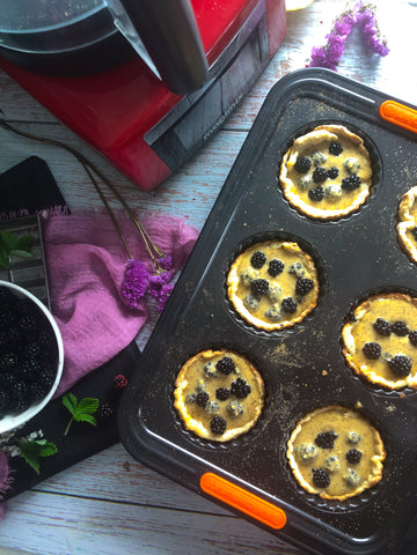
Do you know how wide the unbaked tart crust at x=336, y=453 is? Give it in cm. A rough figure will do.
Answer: 10 cm.
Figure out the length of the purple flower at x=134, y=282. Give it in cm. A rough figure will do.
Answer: 5 cm.
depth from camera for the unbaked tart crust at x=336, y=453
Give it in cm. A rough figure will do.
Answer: 85 cm.
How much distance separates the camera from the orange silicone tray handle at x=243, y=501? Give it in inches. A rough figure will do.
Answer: 31 in.
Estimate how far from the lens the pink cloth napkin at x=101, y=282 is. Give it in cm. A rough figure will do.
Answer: 90 cm.
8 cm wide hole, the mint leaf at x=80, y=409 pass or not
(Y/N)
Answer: Y.
